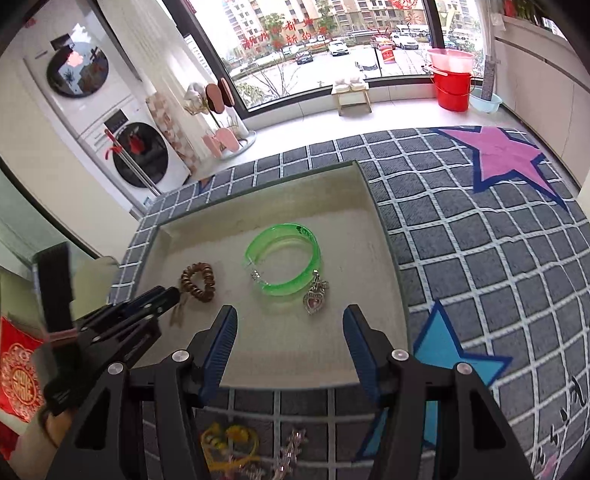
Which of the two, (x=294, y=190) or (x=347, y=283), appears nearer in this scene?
(x=347, y=283)

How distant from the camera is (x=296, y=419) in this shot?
137 mm

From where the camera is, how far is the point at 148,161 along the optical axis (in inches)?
52.13

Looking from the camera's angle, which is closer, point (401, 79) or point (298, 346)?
point (298, 346)

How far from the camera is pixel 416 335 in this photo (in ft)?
0.49

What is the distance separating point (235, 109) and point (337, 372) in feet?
6.66

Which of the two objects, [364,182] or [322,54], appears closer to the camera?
[364,182]

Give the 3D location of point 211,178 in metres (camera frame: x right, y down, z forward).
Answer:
(-0.147, -0.111, 0.389)

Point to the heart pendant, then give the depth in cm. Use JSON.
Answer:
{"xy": [314, 302], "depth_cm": 18.7}

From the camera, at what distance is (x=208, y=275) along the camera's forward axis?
21.7cm

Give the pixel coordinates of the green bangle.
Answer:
(284, 266)

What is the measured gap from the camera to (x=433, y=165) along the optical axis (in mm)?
241

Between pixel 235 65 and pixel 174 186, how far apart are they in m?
1.10

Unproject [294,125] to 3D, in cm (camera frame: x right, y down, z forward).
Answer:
(0.1, -88.7, 166.5)

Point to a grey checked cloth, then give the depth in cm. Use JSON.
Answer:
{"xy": [466, 258], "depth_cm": 16.6}

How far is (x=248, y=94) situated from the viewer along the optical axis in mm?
1679

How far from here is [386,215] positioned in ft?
0.74

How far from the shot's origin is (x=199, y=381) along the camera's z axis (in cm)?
6.3

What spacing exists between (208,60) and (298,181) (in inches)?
73.67

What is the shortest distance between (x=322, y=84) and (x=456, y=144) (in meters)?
1.73
